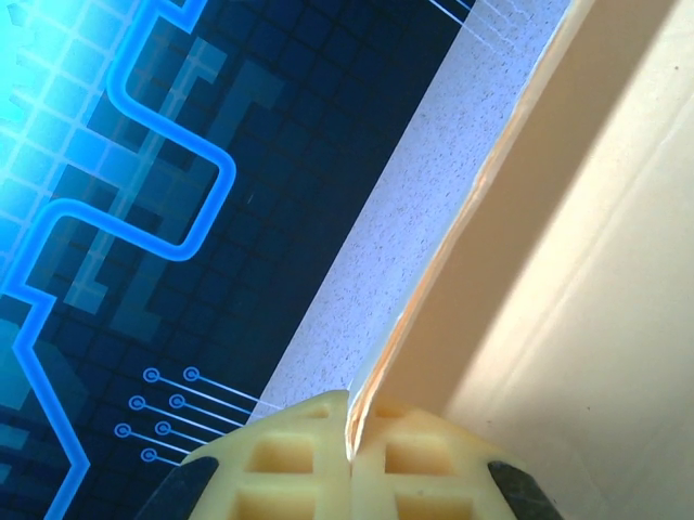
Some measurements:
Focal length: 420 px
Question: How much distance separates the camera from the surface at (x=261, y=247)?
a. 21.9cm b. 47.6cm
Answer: b

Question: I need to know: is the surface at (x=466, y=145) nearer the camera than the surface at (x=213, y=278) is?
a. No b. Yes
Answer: b

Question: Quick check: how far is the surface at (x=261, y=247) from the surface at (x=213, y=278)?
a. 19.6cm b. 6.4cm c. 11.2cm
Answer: b

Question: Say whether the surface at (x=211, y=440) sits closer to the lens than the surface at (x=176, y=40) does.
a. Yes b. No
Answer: b

